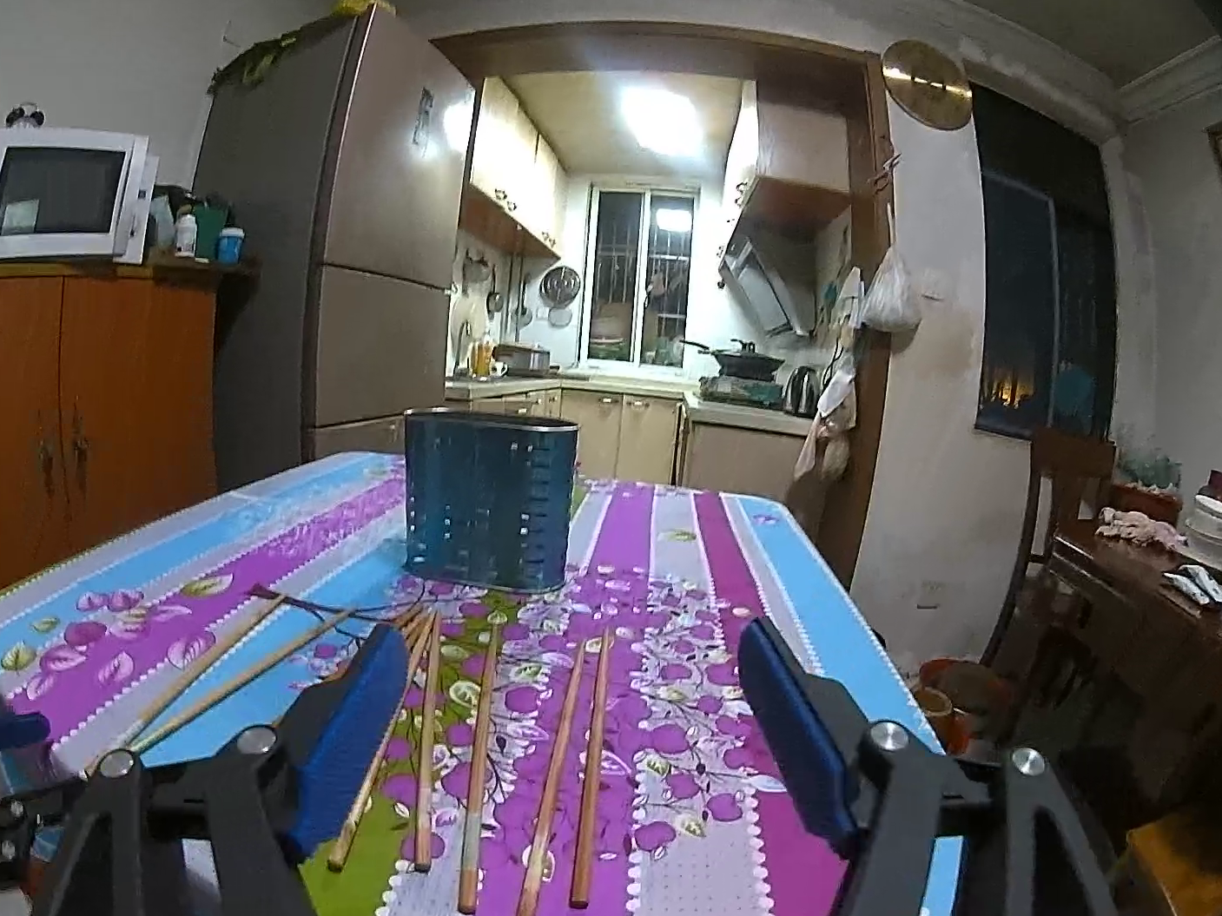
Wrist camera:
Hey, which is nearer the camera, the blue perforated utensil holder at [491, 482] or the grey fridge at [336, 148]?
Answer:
The blue perforated utensil holder is nearer the lens.
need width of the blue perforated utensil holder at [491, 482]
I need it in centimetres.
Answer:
Roughly 13.9 centimetres.
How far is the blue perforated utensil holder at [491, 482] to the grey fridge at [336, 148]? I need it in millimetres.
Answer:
approx 961 millimetres
